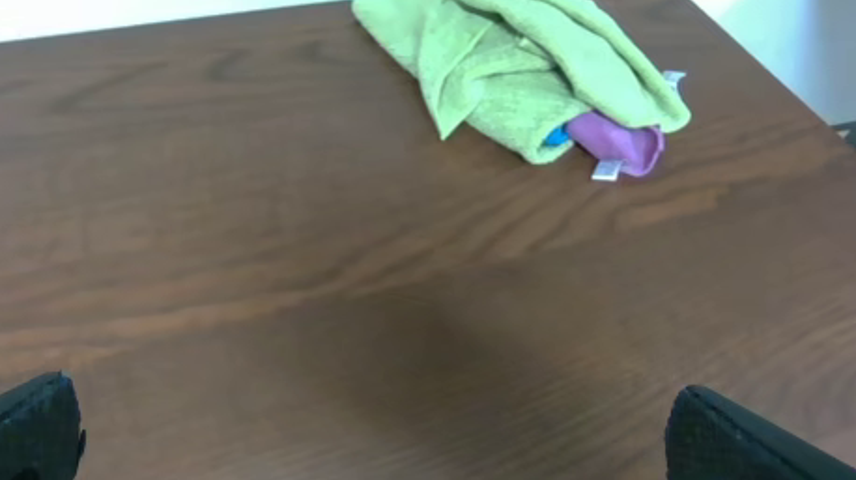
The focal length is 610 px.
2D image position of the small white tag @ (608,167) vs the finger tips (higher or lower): higher
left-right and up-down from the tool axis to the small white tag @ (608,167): 193 mm right, 103 mm down
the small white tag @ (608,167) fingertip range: 449 mm
